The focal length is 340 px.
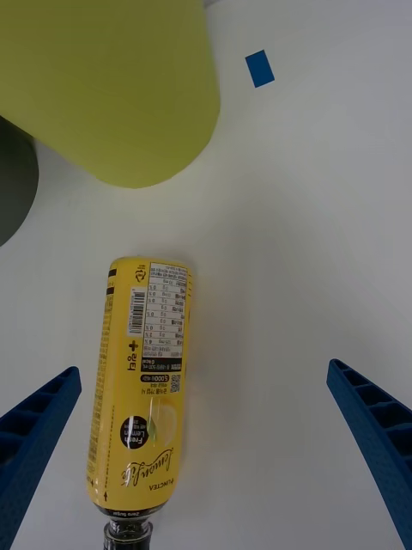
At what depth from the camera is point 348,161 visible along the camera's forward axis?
27.2 centimetres

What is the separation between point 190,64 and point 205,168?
89mm

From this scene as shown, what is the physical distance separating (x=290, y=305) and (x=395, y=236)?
0.304 feet

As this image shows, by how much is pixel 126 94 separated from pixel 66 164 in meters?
0.18

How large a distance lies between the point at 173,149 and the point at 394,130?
0.18m

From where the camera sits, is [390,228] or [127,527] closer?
[127,527]

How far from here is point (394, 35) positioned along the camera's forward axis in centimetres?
28.5

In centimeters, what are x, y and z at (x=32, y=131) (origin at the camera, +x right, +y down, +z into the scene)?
(-12.0, -10.3, 23.4)

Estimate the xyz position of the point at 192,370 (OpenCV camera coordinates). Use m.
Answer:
(-0.008, 0.075, 0.270)

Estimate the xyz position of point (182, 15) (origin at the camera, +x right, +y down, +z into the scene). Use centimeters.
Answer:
(-1.2, -15.9, 20.2)

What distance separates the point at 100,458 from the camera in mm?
212

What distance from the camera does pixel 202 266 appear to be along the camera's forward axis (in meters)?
0.29

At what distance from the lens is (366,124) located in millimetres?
274

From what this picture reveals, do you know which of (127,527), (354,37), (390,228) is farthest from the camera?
(354,37)

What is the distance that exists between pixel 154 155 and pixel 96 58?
101 mm

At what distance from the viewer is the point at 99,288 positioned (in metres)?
0.31

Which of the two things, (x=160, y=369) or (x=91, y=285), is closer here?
(x=160, y=369)

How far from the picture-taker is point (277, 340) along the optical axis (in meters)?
0.26

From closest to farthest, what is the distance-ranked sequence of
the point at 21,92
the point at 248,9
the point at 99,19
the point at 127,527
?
the point at 99,19 → the point at 21,92 → the point at 127,527 → the point at 248,9

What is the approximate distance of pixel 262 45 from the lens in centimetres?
32.0

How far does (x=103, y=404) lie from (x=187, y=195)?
187 mm

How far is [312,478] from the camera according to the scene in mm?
230

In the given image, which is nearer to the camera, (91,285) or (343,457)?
(343,457)
